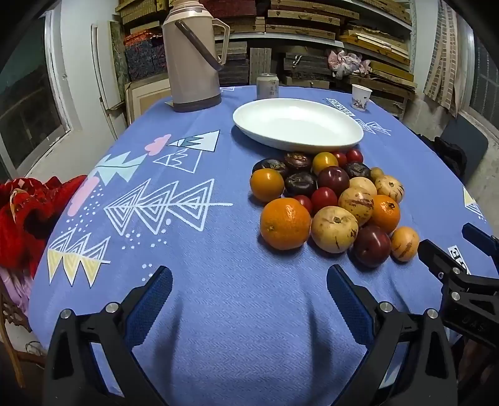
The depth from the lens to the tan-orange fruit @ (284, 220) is 15.9 cm.
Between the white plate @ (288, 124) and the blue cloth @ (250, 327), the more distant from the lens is the white plate.
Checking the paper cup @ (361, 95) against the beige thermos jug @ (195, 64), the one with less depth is the beige thermos jug.
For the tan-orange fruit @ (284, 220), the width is 4.4 cm.
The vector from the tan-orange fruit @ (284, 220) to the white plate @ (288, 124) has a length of 28.6 cm.
